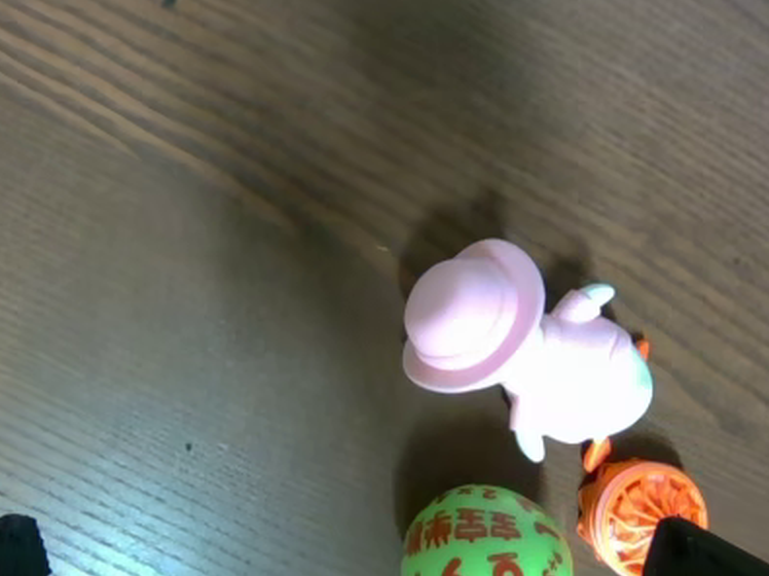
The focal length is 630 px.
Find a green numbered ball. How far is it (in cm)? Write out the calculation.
Pixel: (487, 553)
Edges: (402, 574), (571, 574)
Apparent span = 571 - 402 = 169 px
Actual span ≈ 6.1 cm
Distance = focal length × actual span / apparent span = 630 × 6.1 / 169 = 22.7 cm
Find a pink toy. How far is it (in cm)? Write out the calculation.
Pixel: (565, 359)
Edges: (423, 276), (640, 418)
Apparent span = √((640 - 423)² + (418 - 276)²) = 259 px
Actual span ≈ 10.6 cm
Distance = focal length × actual span / apparent span = 630 × 10.6 / 259 = 25.8 cm
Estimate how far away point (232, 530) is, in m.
0.269
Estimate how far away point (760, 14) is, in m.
0.313
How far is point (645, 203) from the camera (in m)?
0.301
